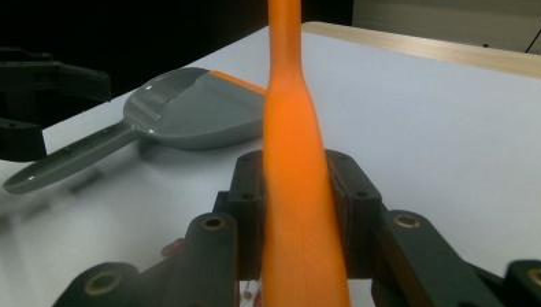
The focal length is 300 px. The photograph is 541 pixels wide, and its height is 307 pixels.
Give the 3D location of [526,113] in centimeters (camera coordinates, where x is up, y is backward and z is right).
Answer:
(3.4, -24.9, 21.3)

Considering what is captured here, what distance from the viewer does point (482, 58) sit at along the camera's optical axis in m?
0.361

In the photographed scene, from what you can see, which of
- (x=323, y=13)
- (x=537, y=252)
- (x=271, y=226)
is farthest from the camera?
(x=323, y=13)

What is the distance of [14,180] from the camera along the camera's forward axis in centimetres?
23.1

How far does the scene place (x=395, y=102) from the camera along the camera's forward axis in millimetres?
292

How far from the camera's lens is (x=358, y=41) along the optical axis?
0.453m

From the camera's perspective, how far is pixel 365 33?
0.478 m

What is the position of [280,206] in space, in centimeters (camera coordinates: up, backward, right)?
(-1.4, -8.2, 0.3)

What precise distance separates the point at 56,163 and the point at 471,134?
1.110ft

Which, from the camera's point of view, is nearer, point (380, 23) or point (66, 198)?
point (66, 198)

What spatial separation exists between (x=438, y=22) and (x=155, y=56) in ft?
3.776

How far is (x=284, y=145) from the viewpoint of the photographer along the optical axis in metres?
0.090

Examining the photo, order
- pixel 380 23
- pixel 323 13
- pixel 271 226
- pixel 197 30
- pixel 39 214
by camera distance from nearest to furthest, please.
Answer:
pixel 271 226 < pixel 39 214 < pixel 197 30 < pixel 323 13 < pixel 380 23

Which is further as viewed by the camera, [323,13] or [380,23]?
[380,23]

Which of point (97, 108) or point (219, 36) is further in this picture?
point (219, 36)

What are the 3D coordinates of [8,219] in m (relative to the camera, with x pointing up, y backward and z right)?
(-0.058, -0.255, -0.229)

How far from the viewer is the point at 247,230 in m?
0.075

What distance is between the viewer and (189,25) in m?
0.834

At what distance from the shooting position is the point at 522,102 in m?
0.259

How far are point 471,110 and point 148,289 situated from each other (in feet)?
0.963

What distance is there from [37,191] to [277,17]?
297mm

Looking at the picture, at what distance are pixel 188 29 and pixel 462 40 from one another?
1095 mm

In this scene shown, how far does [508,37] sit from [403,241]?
1.419 metres
